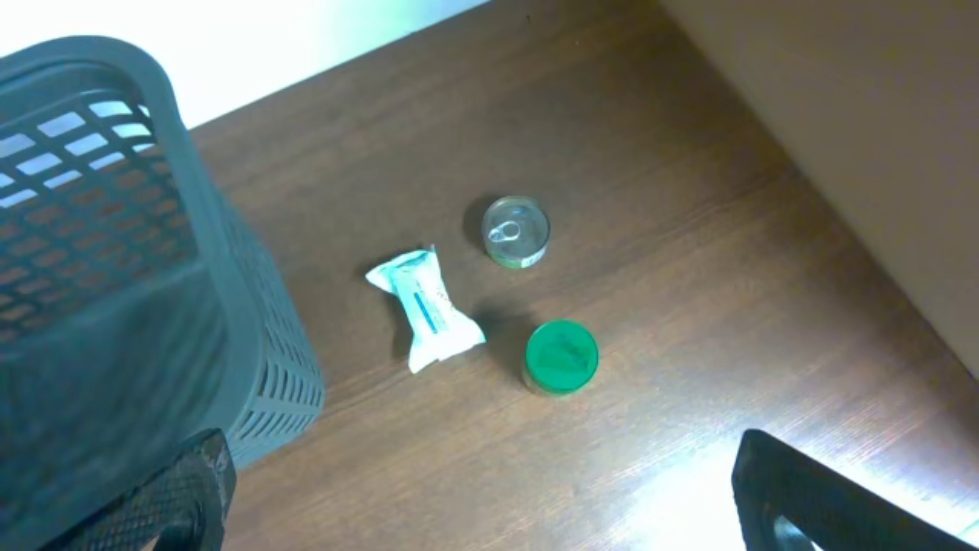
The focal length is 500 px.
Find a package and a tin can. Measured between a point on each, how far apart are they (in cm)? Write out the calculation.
Package: at (406, 276), depth ≈ 52.3 cm
Tin can: at (514, 221), depth ≈ 54.8 cm
Offset in the image plane ≈ 13.1 cm
Depth offset = 54.8 − 52.3 = 2.5 cm
Total distance = √(offset in the image plane² + depth offset²) = √(13.1² + 2.5²) = 13.3 cm
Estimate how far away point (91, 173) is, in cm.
39.6
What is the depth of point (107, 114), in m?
0.364
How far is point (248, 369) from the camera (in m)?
0.250
